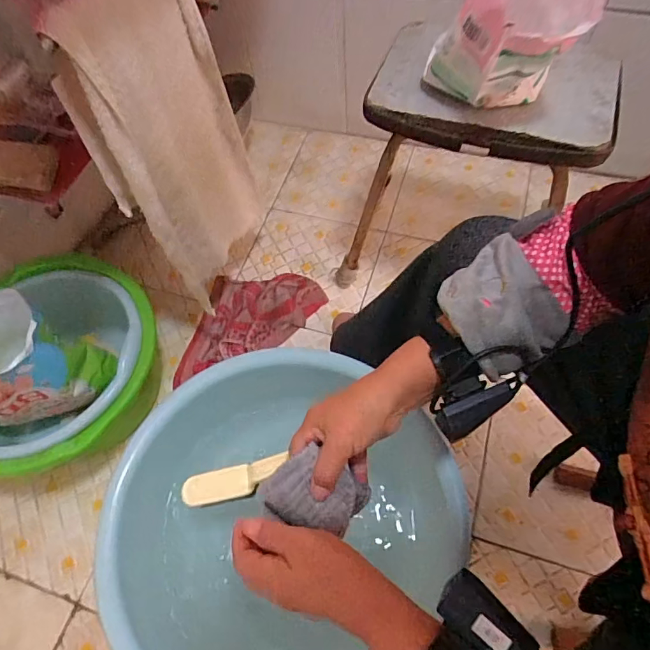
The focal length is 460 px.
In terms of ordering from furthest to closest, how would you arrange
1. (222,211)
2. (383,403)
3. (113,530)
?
(222,211) > (113,530) > (383,403)

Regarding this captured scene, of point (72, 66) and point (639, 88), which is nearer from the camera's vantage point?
point (72, 66)

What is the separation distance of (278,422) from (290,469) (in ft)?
1.04

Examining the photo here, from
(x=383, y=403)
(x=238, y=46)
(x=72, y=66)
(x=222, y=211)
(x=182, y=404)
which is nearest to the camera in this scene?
(x=383, y=403)

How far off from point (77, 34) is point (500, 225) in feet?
1.52

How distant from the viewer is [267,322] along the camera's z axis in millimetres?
966

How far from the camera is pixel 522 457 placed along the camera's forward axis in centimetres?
81.9

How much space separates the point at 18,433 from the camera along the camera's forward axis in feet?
2.69

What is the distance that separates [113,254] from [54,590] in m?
0.71

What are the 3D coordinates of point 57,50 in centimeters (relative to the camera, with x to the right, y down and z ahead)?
(-26.0, -26.7, 45.1)

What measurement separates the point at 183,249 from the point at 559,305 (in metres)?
0.57

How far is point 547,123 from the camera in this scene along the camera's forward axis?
0.63 metres

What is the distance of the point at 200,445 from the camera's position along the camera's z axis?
66.9cm

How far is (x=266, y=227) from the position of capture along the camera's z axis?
112.6cm

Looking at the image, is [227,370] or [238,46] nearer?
[227,370]

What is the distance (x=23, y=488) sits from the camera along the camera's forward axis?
0.85 meters

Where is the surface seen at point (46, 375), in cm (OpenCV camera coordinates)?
(-42.1, 7.7, 70.0)

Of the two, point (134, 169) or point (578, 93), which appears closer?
point (134, 169)

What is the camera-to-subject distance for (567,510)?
2.529 ft

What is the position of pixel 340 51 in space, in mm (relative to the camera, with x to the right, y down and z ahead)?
(37, -649, 1101)

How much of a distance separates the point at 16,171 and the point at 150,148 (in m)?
0.24

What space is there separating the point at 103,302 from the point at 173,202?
1.160 ft

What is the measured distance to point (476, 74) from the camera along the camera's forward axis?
0.56m
